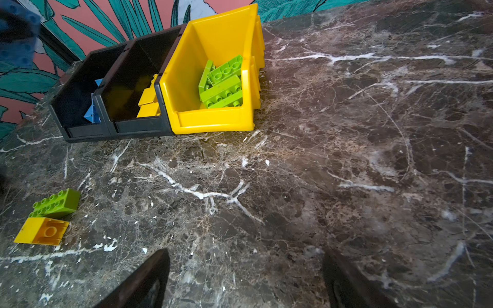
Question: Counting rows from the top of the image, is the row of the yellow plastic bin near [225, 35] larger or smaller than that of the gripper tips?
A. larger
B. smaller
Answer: B

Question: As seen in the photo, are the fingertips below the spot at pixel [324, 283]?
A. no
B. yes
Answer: A

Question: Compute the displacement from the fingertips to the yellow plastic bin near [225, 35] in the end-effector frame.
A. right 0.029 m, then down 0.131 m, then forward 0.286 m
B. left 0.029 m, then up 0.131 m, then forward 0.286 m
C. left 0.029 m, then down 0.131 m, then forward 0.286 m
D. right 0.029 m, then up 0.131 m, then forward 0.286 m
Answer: B

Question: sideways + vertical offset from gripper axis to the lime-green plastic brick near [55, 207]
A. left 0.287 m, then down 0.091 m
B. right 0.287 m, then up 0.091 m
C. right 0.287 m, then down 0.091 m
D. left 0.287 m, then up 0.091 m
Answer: A

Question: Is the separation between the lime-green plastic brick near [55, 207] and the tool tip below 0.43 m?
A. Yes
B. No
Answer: A

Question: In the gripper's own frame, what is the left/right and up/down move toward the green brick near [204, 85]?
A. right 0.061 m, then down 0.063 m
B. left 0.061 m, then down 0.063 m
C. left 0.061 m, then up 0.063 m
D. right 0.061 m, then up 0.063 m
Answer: C

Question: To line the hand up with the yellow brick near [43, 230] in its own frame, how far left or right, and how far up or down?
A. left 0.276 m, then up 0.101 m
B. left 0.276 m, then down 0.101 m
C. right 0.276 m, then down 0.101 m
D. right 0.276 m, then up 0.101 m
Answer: B

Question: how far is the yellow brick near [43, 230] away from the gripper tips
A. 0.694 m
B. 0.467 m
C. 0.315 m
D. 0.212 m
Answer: C

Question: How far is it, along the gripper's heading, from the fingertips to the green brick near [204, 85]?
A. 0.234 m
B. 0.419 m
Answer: A

